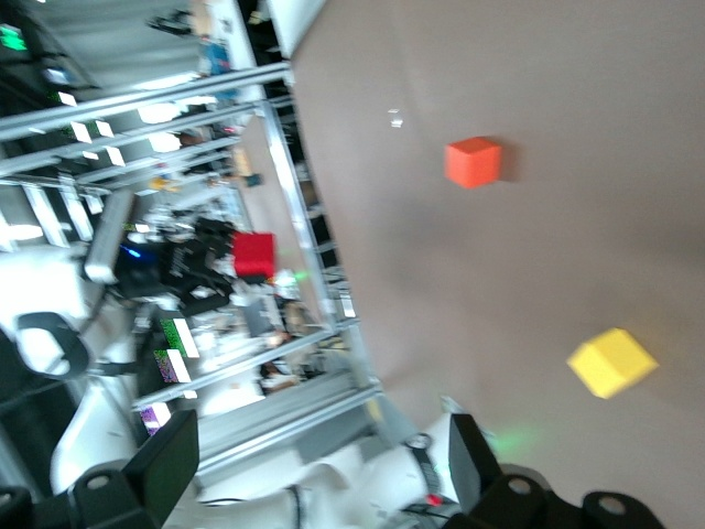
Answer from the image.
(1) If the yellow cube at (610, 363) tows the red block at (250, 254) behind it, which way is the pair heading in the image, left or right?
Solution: right
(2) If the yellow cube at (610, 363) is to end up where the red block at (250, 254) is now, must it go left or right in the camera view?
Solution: left
